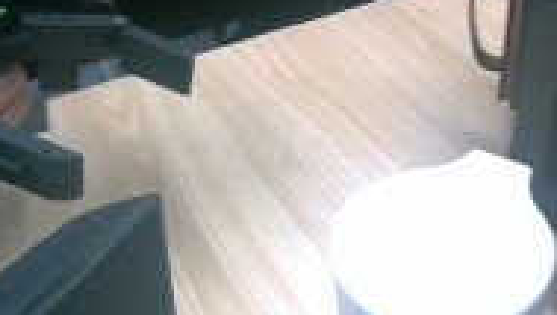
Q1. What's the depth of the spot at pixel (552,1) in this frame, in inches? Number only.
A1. 11

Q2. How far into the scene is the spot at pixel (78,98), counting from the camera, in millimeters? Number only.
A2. 537

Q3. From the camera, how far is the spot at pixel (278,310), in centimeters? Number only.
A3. 34

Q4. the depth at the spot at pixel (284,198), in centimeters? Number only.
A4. 41

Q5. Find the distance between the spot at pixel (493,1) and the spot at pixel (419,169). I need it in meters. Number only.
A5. 0.26

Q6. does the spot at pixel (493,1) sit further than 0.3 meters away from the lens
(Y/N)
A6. Y

